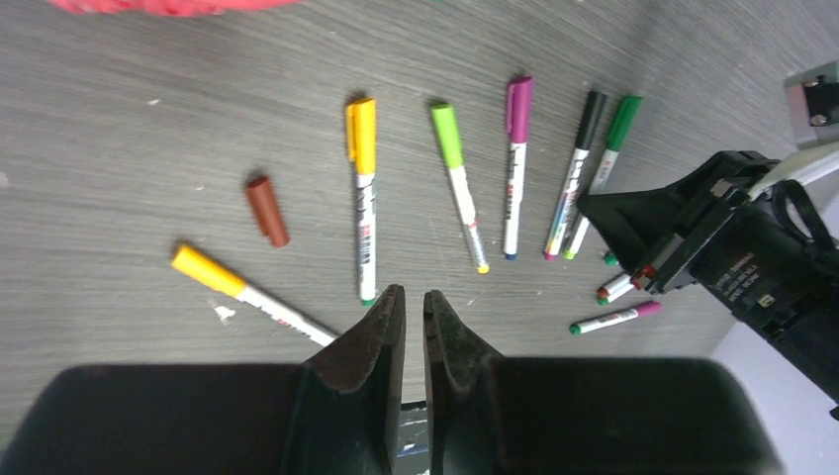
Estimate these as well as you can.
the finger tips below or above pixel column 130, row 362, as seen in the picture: above
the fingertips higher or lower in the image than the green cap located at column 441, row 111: lower
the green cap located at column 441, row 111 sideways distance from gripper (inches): right 0.6
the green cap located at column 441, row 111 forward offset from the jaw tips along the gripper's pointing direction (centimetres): 13.3
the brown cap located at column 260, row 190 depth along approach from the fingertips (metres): 0.080
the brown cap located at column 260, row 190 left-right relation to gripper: left
